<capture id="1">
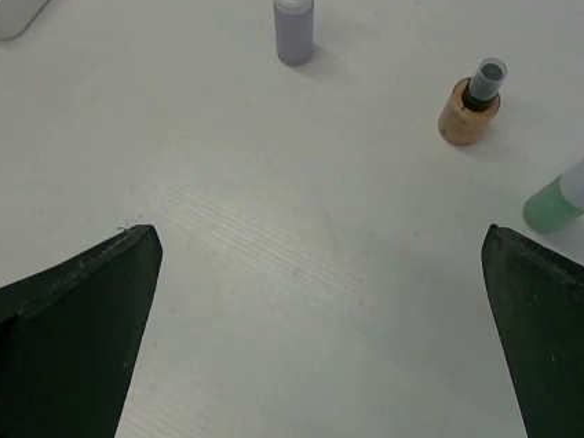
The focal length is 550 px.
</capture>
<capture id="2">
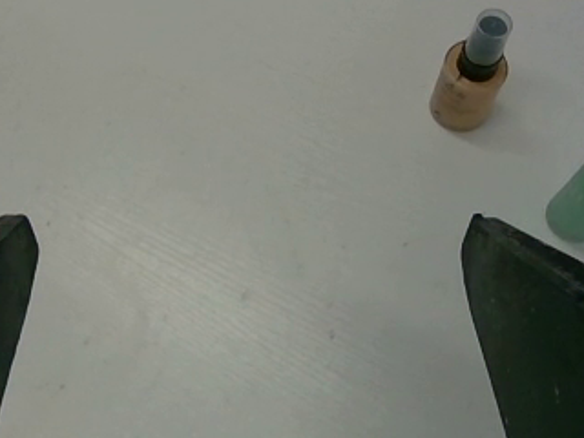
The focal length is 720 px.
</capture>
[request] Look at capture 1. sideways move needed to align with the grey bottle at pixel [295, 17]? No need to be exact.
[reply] Left 2 cm.
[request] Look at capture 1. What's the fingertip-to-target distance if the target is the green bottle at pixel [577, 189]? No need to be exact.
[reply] 25 cm.
